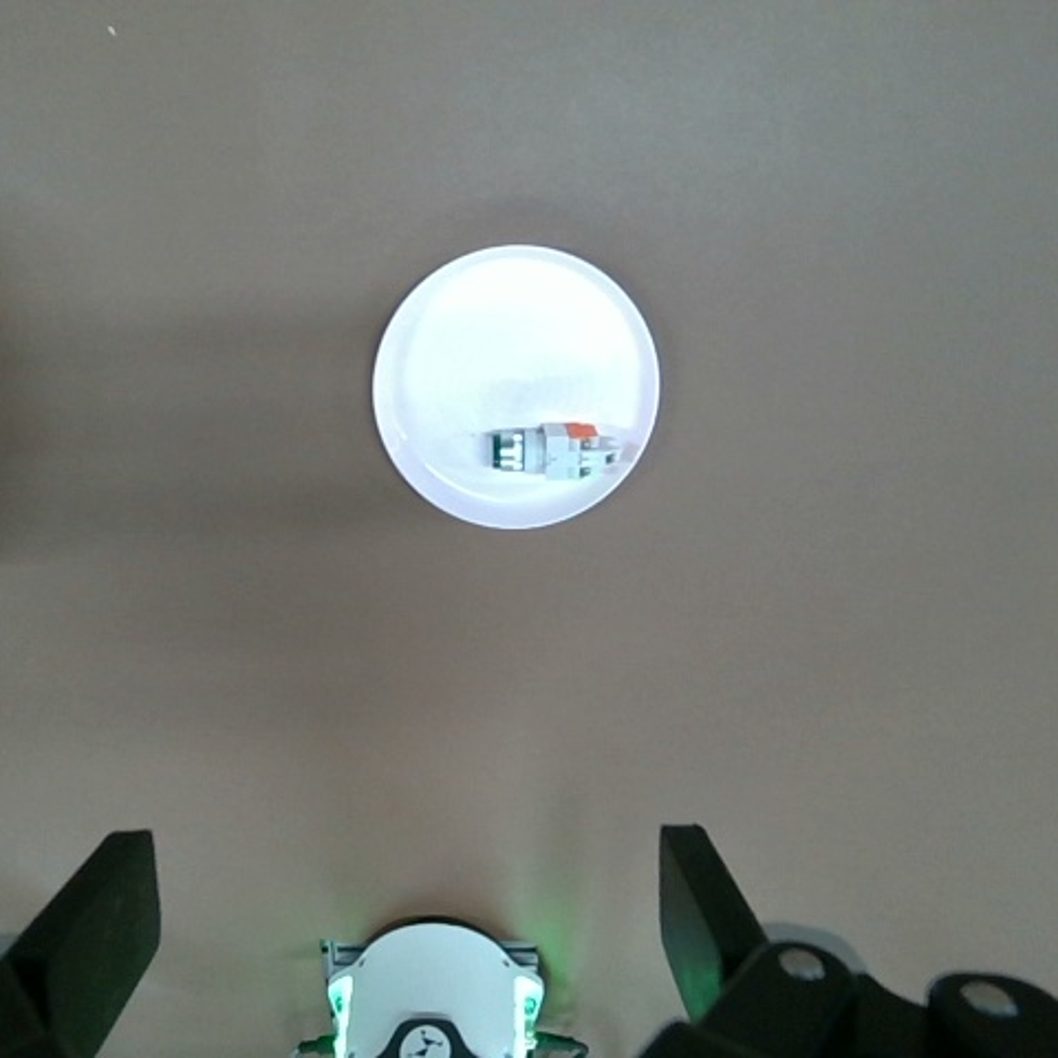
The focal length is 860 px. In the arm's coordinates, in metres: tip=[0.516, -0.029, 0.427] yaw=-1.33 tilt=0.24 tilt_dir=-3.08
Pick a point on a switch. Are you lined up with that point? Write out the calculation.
Switch: at (554, 448)
Where the gripper would land: (469, 400)
Offset right in the image ~ 0.055 m
Offset up in the image ~ -0.025 m
Image right, in the arm's axes = (cos(yaw), sin(yaw)) = (cos(-1.33), sin(-1.33)) = (0.238, -0.971)
Image up, in the arm's axes = (-sin(yaw), cos(yaw)) = (0.971, 0.238)
Move = offset right * image right + offset up * image up = 0.055 * (0.238, -0.971) + (-0.025) * (0.971, 0.238) = (-0.011, -0.059) m
Target = tip + move = (0.516, -0.029) + (-0.011, -0.059) = (0.505, -0.088) m
Distance to move = sqrt((-0.011)**2 + (-0.059)**2) = 0.060 m
Lined up (within 0.02 m)? 0.060 >= 0.02, so no
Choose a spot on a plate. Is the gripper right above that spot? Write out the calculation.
Plate: at (516, 331)
Where the gripper would land: (469, 400)
Offset right in the image ~ 0.030 m
Offset up in the image ~ 0.044 m
Image right, in the arm's axes = (cos(yaw), sin(yaw)) = (cos(-1.33), sin(-1.33)) = (0.238, -0.971)
Image up, in the arm's axes = (-sin(yaw), cos(yaw)) = (0.971, 0.238)
Move = offset right * image right + offset up * image up = 0.030 * (0.238, -0.971) + 0.044 * (0.971, 0.238) = (0.050, -0.019) m
Target = tip + move = (0.516, -0.029) + (0.050, -0.019) = (0.566, -0.048) m
Distance to move = sqrt(0.050**2 + (-0.019)**2) = 0.053 m
Lined up (within 0.02 m)? 0.053 >= 0.02, so no
